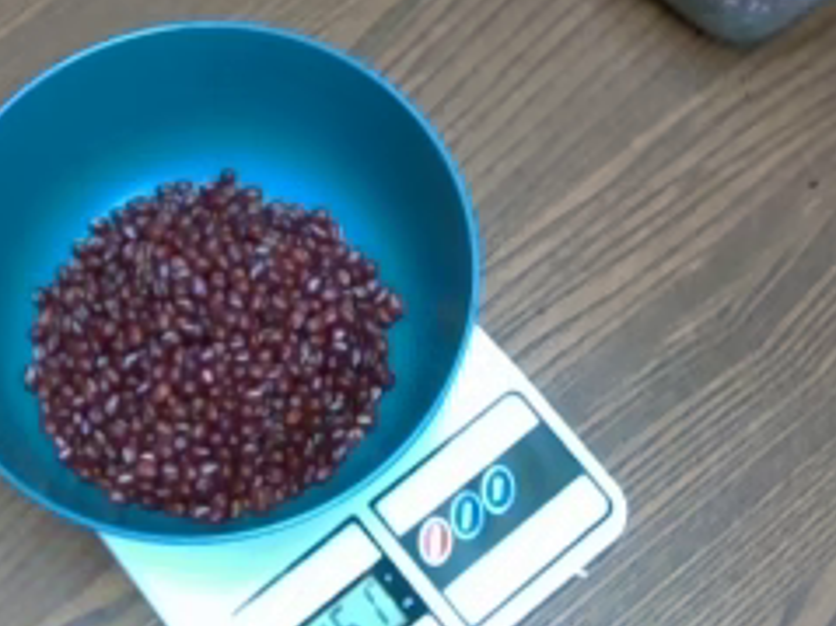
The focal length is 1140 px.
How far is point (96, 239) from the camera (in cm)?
40.1
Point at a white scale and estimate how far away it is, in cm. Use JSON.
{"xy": [337, 613], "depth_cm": 38.7}
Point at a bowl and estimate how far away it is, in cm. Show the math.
Position in the image: (190, 99)
Edge pixels: (199, 22), (199, 540)
Apparent size = 540 − 22 = 518 px
Real size ≈ 16.6 cm
Depth = focal length × real size / apparent size = 1140 × 16.6 / 518 = 36.5 cm
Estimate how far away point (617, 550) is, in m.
0.405
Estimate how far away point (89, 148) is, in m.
0.390
